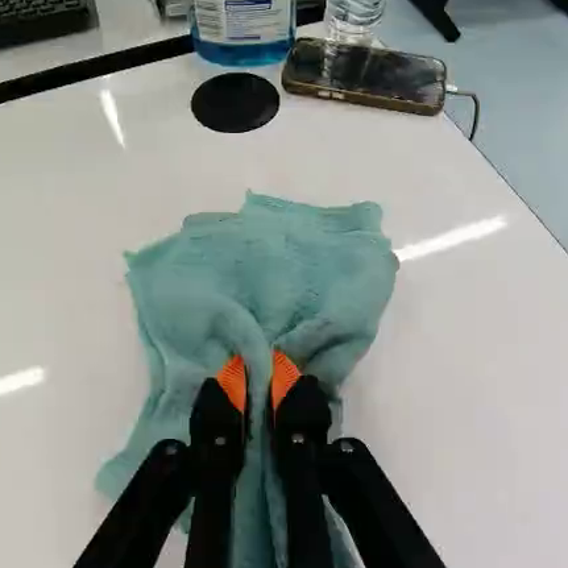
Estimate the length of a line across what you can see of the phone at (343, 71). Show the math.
True size ≈ 16.1 cm
Edge pixels: (287, 62), (444, 88)
Apparent size = √((444 - 287)² + (88 - 62)²) = 159 px
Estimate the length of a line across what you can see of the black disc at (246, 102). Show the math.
True size ≈ 8.8 cm
Edge pixels: (191, 102), (278, 102)
Apparent size = 278 - 191 = 87 px
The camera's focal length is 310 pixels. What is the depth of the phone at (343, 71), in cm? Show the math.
Depth = focal length × true size / apparent size = 310 × 16.1 / 159 = 31.4 cm
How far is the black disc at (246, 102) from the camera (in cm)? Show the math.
Depth = focal length × true size / apparent size = 310 × 8.8 / 87 = 31.4 cm
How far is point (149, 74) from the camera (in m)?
0.34
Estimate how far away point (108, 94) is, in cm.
32.6
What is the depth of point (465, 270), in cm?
24.5
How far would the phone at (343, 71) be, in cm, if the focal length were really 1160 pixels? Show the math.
Depth = focal length × true size / apparent size = 1160 × 16.1 / 159 = 117.5 cm
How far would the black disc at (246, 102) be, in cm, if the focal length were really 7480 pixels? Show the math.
Depth = focal length × true size / apparent size = 7480 × 8.8 / 87 = 756.6 cm
